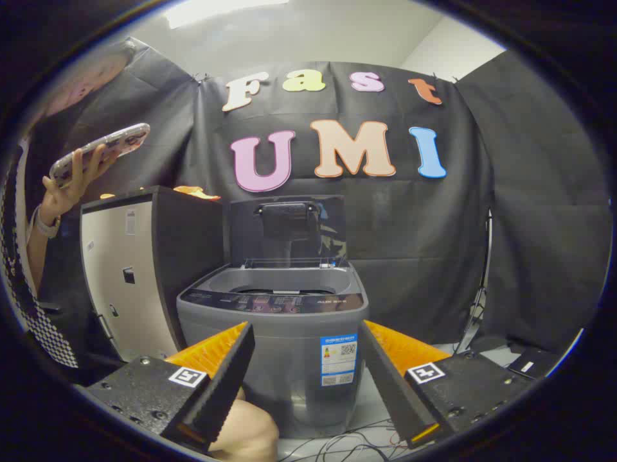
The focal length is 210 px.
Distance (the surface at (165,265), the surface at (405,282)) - 888 mm.
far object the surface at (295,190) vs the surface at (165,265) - The surface at (295,190).
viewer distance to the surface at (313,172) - 865 mm.
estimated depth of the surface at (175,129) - 820 mm.
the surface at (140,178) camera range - 701 mm.
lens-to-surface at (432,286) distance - 820 mm.
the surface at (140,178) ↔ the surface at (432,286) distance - 1458 mm.
